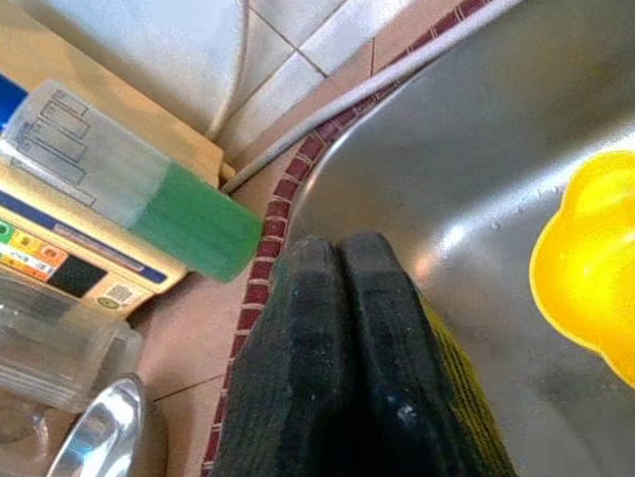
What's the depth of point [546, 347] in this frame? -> I'd estimate 30.9 cm.
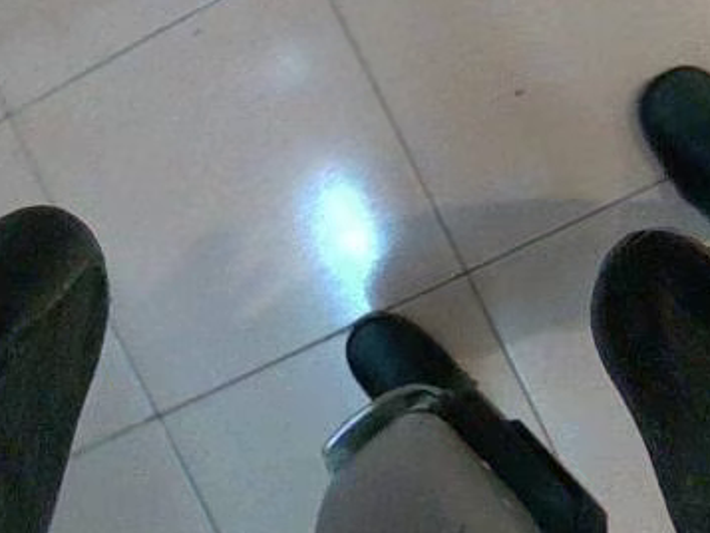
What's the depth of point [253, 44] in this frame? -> I'd estimate 64.2 cm.
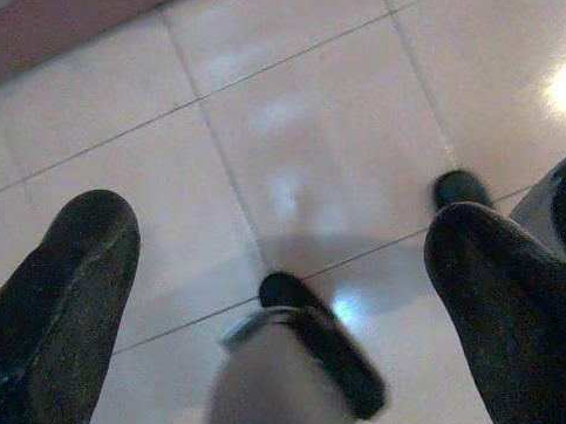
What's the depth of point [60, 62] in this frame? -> I'd estimate 66.1 cm.
